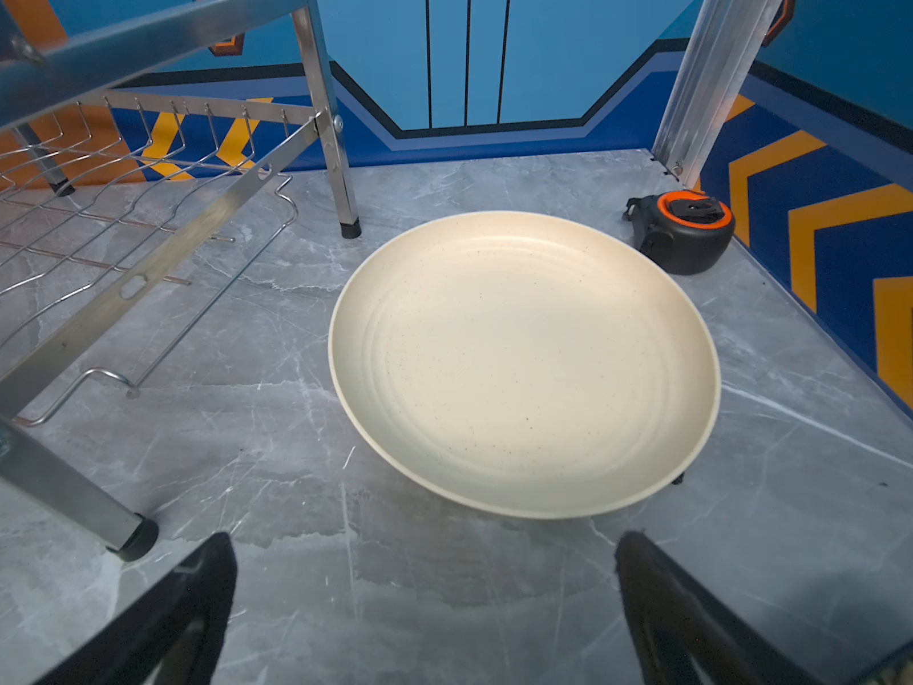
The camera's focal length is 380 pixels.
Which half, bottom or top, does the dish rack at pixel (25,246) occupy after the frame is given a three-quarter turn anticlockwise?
Top.

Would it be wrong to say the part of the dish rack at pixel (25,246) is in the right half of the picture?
Yes.

